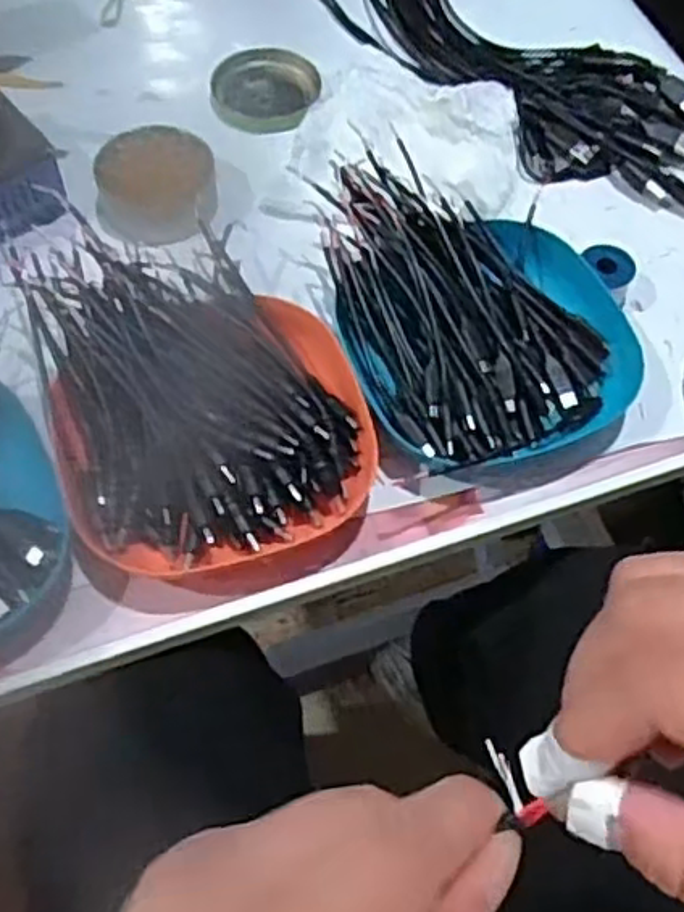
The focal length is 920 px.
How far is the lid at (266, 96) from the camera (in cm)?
58.1
